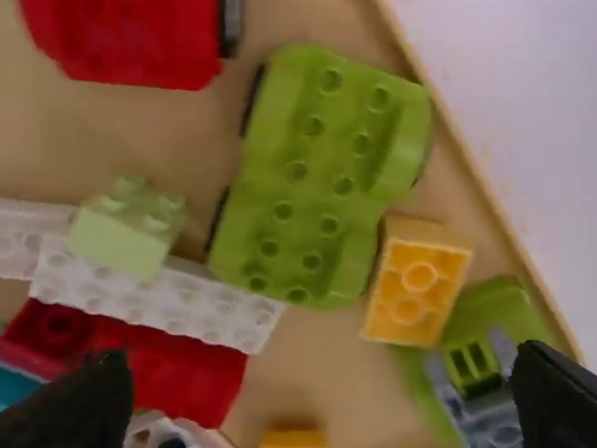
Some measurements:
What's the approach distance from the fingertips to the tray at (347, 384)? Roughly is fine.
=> Around 10 centimetres forward.
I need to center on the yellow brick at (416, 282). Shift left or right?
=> I'd say right.
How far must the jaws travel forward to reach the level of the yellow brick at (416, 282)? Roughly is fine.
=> About 8 centimetres.
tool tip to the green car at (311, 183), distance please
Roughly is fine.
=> Around 8 centimetres, I'd say.
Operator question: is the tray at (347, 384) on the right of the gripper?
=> yes
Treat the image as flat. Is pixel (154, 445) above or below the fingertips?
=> Pixel (154, 445) appears below the fingertips in the image.
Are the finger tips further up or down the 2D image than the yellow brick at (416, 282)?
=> The finger tips are further down in the 2D image.
